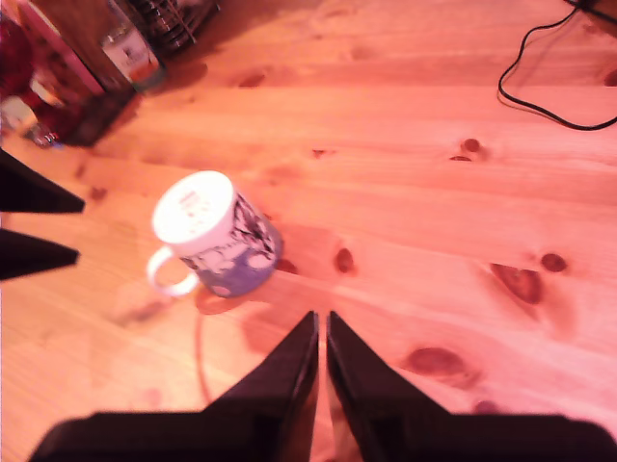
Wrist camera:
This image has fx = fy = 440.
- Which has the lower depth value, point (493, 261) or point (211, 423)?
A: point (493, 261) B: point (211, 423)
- B
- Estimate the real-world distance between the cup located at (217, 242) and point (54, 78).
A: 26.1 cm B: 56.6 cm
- B
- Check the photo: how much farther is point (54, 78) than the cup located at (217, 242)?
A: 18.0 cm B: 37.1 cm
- B
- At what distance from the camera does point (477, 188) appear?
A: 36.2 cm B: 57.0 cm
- A
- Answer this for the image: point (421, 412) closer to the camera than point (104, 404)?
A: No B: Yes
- B
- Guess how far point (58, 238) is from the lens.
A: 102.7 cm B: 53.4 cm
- B
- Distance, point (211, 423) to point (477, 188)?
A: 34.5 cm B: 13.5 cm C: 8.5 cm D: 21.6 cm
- A
